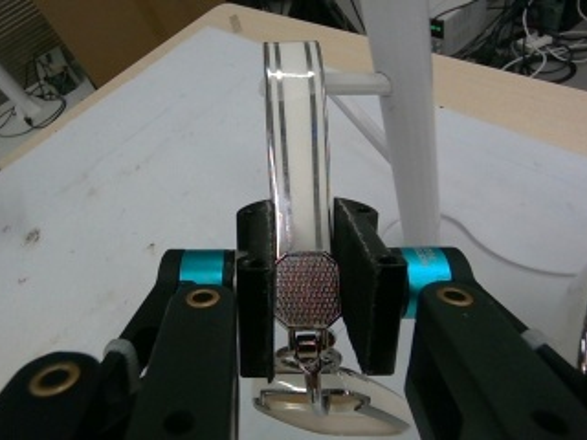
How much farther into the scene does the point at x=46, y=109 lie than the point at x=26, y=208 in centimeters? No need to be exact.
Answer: 151 centimeters
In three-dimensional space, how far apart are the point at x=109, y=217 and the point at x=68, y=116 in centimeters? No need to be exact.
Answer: 29 centimeters
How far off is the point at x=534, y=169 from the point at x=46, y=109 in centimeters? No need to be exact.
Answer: 225 centimeters
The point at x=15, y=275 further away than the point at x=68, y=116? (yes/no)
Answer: no
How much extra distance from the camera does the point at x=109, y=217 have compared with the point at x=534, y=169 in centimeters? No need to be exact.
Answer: 10 centimeters
